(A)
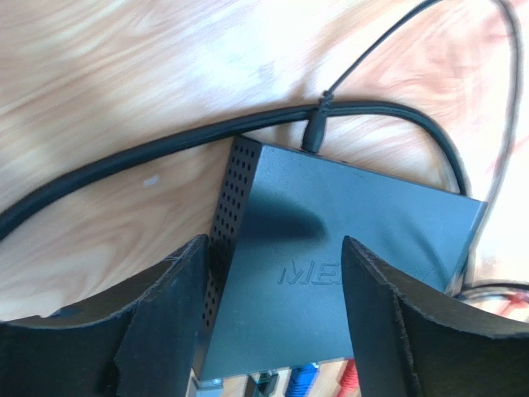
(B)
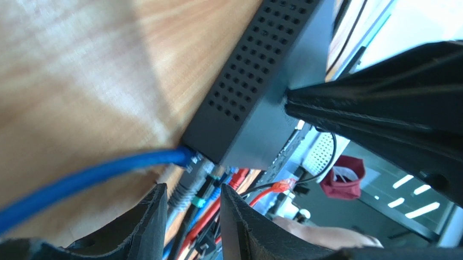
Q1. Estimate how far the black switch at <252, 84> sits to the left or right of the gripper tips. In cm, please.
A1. 2.7 cm to the right.

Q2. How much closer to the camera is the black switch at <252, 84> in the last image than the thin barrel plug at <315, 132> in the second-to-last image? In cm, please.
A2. 3.0 cm.

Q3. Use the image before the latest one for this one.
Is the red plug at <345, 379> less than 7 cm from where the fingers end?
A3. No.

